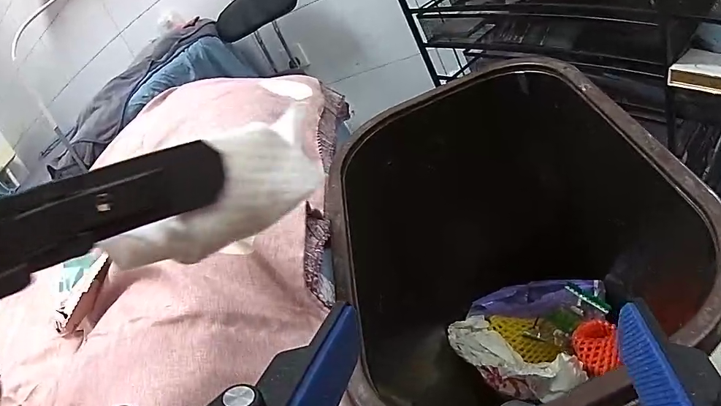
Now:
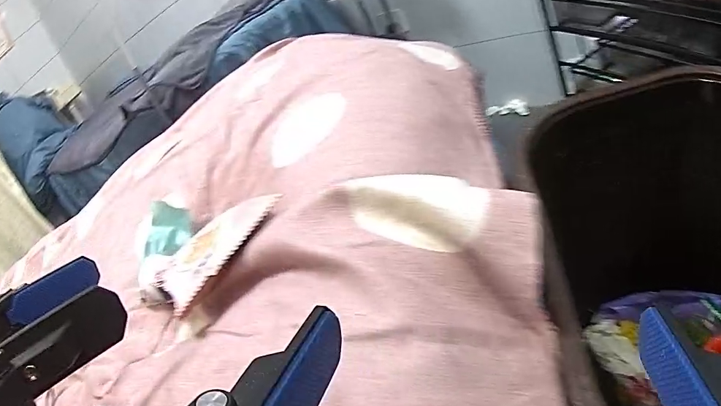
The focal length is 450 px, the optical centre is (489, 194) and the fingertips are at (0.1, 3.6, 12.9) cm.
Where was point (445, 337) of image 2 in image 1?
[226, 320]
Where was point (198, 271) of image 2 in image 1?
[79, 291]
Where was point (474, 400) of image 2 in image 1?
[243, 369]
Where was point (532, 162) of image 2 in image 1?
[347, 172]
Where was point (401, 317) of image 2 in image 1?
[193, 305]
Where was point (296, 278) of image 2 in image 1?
[136, 287]
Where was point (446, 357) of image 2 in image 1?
[224, 335]
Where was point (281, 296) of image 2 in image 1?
[127, 302]
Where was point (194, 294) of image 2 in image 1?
[74, 307]
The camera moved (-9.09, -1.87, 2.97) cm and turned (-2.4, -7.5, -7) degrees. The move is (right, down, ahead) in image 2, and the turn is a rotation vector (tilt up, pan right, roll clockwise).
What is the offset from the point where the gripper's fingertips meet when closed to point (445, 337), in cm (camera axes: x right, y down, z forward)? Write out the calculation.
In image 1: (226, 320)
Lens distortion: too large to triangulate
Estimated depth: about 17.3 cm
Right of the camera: about -1.8 cm
Down from the camera: about 5.7 cm
Offset = (right, down, depth) - fingertips = (-1.8, 5.7, 17.3) - (0.1, 3.6, 12.9) = (-1.9, 2.1, 4.4) cm
Between the fingers? no
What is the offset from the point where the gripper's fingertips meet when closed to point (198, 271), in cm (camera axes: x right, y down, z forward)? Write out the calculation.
In image 1: (79, 291)
Lens distortion: too large to triangulate
Estimated depth: about 22.4 cm
Right of the camera: about -17.3 cm
Down from the camera: about 4.6 cm
Offset = (right, down, depth) - fingertips = (-17.3, 4.6, 22.4) - (0.1, 3.6, 12.9) = (-17.4, 1.0, 9.5) cm
Between the fingers? no
